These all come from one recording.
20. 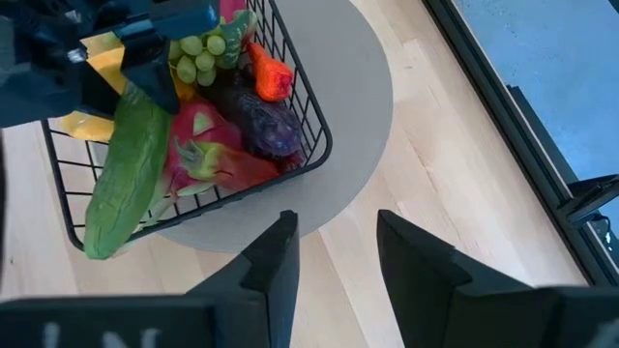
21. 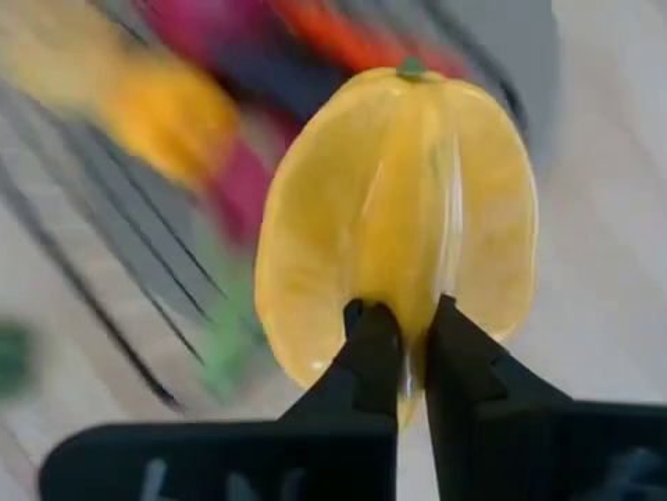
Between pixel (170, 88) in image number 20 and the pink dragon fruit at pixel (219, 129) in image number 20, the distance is 0.06 metres.
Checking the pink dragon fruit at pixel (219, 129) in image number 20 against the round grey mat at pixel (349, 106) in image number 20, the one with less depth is the pink dragon fruit.
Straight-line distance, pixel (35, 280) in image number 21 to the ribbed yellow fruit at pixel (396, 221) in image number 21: 0.38 metres.
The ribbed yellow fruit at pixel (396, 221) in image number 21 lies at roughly 0.10 metres from the camera.
